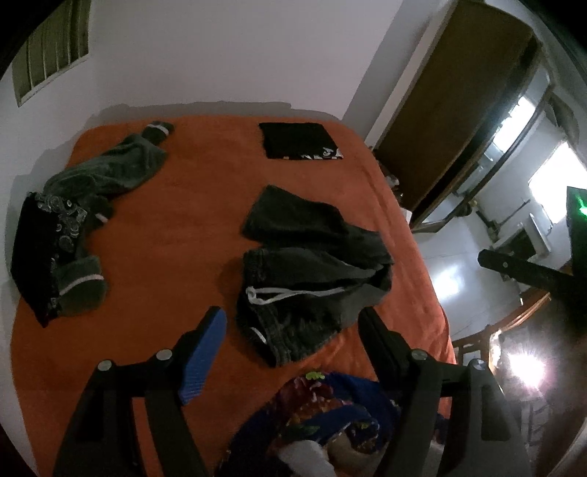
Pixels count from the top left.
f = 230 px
If you measured straight from the surface at (343, 274) to the surface at (198, 216) with a ruler, what would you get? -> The distance separating the surface at (343, 274) and the surface at (198, 216) is roughly 45.1 centimeters.
Determine whether the flat folded black garment at (299, 141) is positioned farther from the camera than the orange bedspread at (176, 228). Yes or no? -> yes
Camera-to-surface at (443, 177) range? -> The surface at (443, 177) lies at roughly 103.7 centimeters from the camera.
how far is the orange bedspread at (176, 228) from the flat folded black garment at (299, 141) in real life -> The 3D distance between the flat folded black garment at (299, 141) and the orange bedspread at (176, 228) comes to 62.6 centimeters.
ok so the surface at (343, 274) and the surface at (187, 392), which one is further away from the camera in this shot -> Comparing the surface at (187, 392) and the surface at (343, 274), the more distant object is the surface at (343, 274).
How far apart are the surface at (286, 218) and the surface at (338, 178) in real space, point to point? -> The surface at (286, 218) and the surface at (338, 178) are 32.4 centimeters apart.
